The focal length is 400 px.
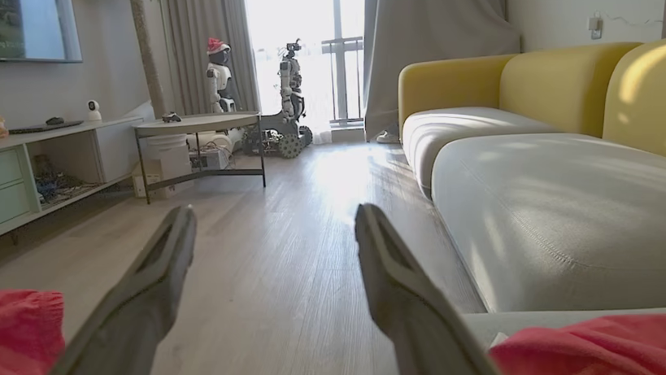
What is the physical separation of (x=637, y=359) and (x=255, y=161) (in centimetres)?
322.8

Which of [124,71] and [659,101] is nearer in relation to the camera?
[659,101]

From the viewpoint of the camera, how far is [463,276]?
1.328m

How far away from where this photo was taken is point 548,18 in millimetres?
2762

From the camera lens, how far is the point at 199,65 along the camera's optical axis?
11.949 feet

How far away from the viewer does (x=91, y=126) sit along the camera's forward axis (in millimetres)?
2030

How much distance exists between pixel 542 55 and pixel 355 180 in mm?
1172

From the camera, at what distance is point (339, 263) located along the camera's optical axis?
1.446 meters

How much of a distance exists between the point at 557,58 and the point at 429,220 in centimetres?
96.2

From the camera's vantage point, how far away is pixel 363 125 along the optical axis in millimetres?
3885

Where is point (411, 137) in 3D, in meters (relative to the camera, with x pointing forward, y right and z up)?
(2.456, 0.454, 0.295)

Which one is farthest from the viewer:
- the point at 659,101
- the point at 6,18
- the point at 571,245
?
the point at 6,18

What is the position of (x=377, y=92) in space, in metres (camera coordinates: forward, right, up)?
(3.597, 0.387, 0.830)

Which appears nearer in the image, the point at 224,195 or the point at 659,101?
the point at 659,101

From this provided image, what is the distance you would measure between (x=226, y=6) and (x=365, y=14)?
4.214ft

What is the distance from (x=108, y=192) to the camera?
2.641m

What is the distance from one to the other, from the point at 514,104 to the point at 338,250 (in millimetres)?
1557

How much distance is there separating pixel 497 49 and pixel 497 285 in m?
2.995

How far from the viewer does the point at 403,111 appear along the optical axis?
3.000m

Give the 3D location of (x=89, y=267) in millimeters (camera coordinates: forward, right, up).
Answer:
(1526, -968, -324)

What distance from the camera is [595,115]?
1678 mm

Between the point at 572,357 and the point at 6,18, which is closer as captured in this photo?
the point at 572,357

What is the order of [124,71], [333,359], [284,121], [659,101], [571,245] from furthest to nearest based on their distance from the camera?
[284,121], [124,71], [659,101], [333,359], [571,245]
